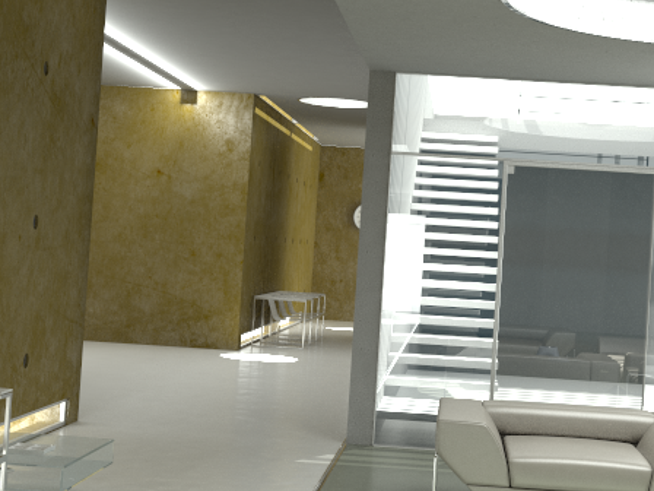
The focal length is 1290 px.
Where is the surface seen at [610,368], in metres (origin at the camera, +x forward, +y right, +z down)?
(9.14, 2.02, 0.88)

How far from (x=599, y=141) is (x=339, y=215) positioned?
1544 cm

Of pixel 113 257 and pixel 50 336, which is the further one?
pixel 113 257

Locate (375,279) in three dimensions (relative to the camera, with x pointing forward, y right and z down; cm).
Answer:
(936, 36, 25)

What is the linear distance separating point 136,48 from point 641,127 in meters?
6.09

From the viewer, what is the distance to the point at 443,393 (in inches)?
366

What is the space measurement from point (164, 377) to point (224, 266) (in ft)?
12.5

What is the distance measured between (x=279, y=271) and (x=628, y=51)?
12734 mm

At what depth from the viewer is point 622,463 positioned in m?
6.48

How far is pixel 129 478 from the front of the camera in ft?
25.0

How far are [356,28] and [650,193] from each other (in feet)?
9.08

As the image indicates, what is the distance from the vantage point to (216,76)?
15241 millimetres

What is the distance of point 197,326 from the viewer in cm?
1673

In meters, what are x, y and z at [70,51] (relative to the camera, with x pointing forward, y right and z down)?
(9.04, -1.76, -1.33)

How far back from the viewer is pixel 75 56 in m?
9.15

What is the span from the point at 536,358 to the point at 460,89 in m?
2.01

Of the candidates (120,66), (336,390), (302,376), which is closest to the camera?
(336,390)

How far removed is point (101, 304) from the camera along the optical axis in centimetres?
1686

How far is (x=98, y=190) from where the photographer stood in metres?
16.9

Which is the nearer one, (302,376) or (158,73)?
(302,376)

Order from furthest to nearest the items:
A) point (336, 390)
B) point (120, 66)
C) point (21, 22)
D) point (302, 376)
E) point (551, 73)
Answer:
point (120, 66)
point (302, 376)
point (336, 390)
point (551, 73)
point (21, 22)

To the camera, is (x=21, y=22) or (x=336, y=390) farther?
(x=336, y=390)

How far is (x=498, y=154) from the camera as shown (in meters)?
9.27
